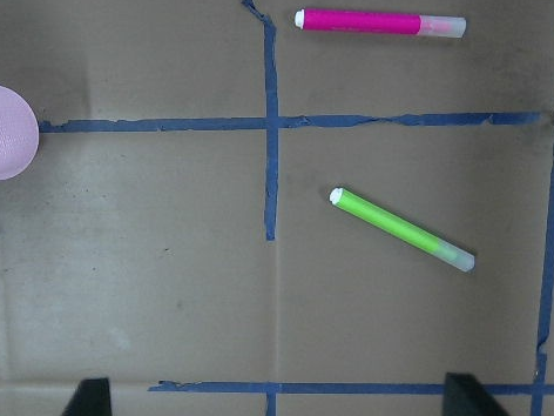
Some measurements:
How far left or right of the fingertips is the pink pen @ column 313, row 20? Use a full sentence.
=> With respect to the gripper tips, the lateral displacement of the pink pen is 51 mm right.
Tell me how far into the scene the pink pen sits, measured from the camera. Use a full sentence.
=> Relative to the camera, the pink pen sits at a depth of 433 mm.
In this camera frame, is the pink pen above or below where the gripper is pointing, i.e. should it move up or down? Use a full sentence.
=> Going by the hand-eye camera, the hand must shift toward the pink pen up.
